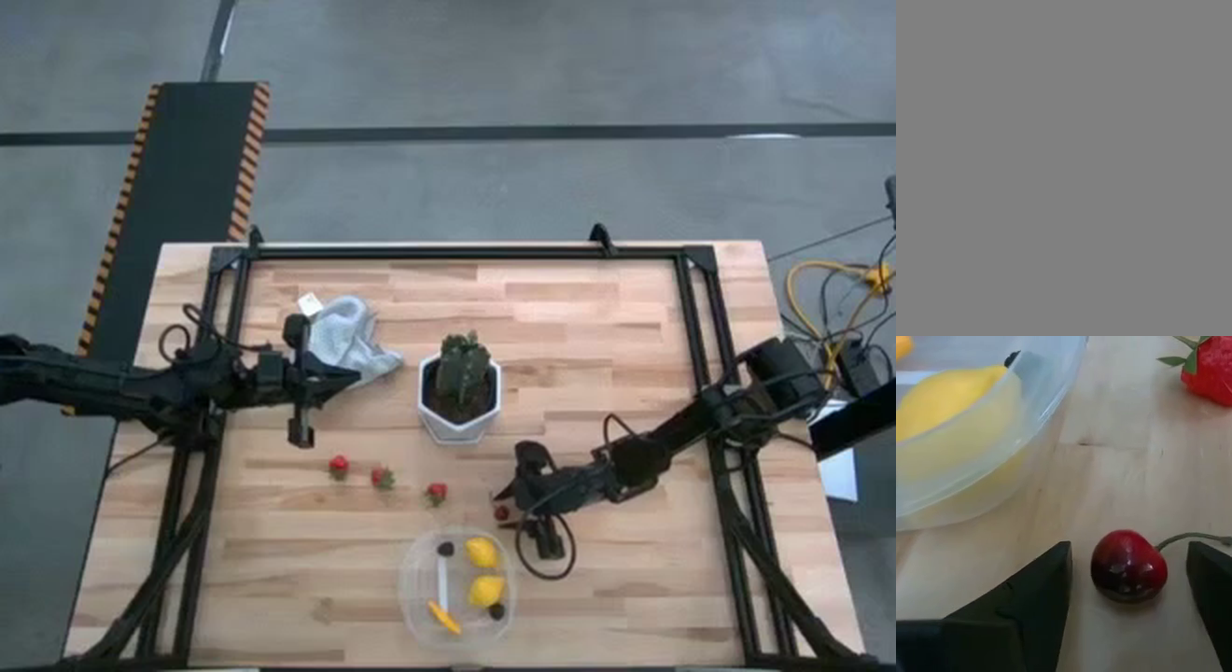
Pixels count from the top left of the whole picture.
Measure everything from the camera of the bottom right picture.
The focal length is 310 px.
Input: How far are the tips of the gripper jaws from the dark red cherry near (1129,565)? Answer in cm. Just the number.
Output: 1.5
